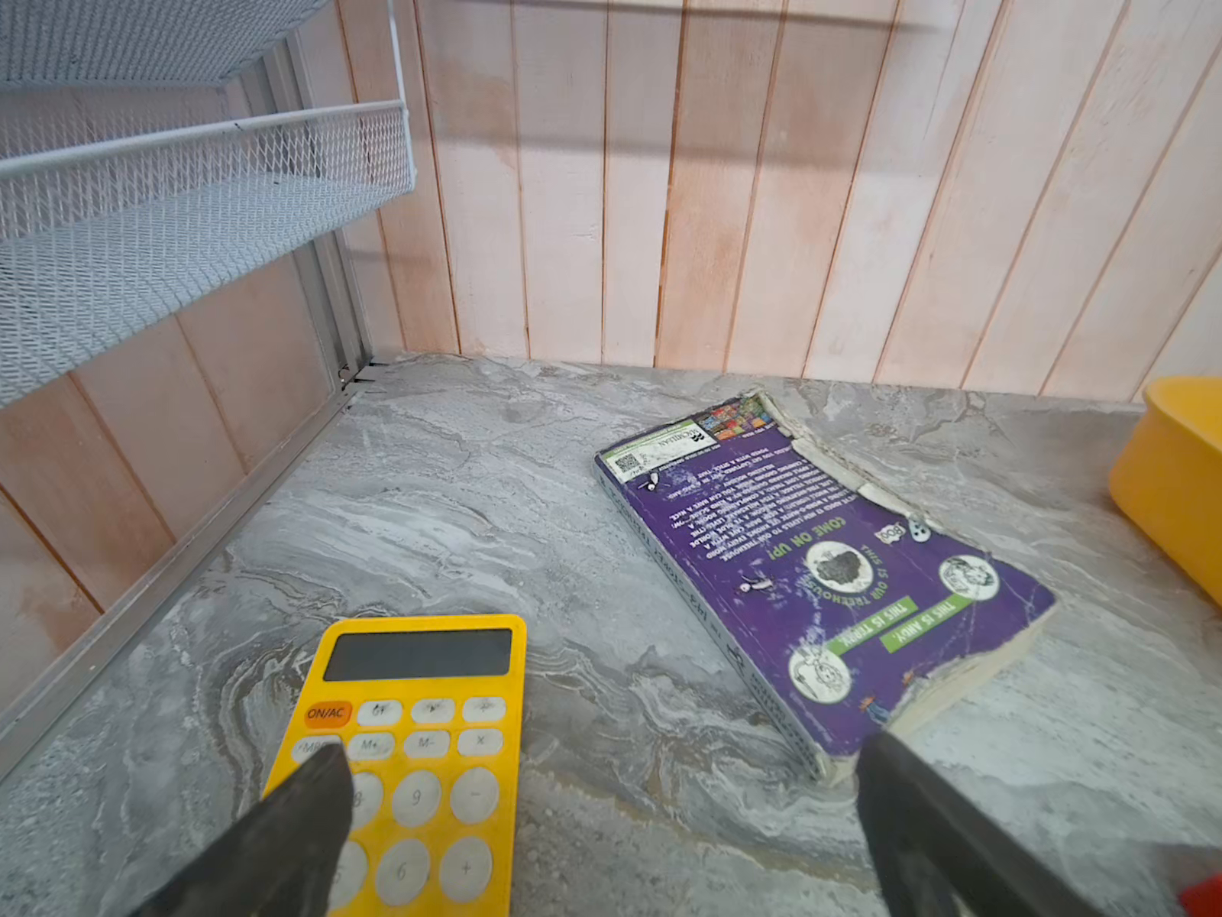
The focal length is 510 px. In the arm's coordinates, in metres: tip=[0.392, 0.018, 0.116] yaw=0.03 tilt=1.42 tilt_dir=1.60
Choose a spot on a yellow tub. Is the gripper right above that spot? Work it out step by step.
Yellow tub: at (1212, 498)
Going straight down, the gripper lands: below the picture
Error right in the picture ≈ 0.308 m
Error up in the picture ≈ 0.153 m
Picture right, in the arm's axes = (cos(yaw), sin(yaw)) = (cos(0.03), sin(0.03)) = (1.000, 0.030)
Picture up, in the arm's axes = (-sin(yaw), cos(yaw)) = (-0.030, 1.000)
Move = error right * picture right + error up * picture up = 0.308 * (1.000, 0.030) + 0.153 * (-0.030, 1.000) = (0.303, 0.162) m
Goal = tip + move = (0.392, 0.018) + (0.303, 0.162) = (0.695, 0.180) m
Length of the move = sqrt(0.303^2 + 0.162^2) = 0.344 m
Lined up (within 0.02 m)? 0.344 >= 0.02, so no
